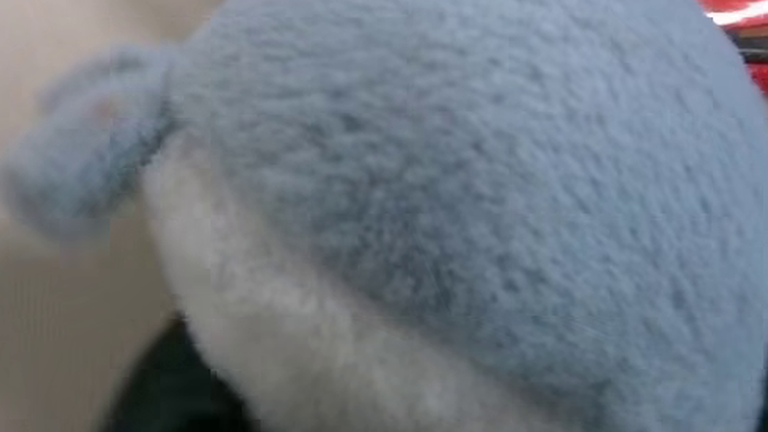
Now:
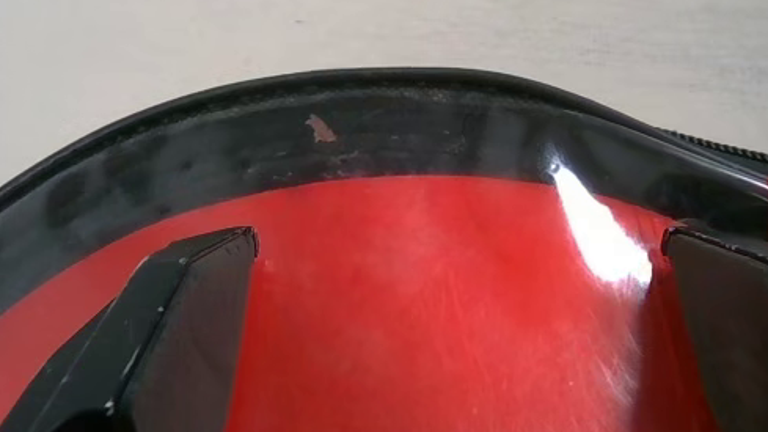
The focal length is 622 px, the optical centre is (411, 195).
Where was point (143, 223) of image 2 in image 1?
out of view
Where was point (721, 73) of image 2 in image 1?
out of view
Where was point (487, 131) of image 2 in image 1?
out of view
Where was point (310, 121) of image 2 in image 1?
out of view
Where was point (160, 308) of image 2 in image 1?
on the gripper
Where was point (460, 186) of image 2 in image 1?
out of view
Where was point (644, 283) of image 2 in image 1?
out of view
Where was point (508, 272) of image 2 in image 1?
out of view
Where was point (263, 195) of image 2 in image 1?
out of view
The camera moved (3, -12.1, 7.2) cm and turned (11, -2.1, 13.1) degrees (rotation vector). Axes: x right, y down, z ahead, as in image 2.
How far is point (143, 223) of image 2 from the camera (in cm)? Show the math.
Same point in image 1: out of view, so can't triangulate
Estimated depth ~ 12.1 cm
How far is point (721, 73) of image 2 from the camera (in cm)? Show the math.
Same point in image 1: out of view, so can't triangulate
Estimated depth ~ 16.1 cm
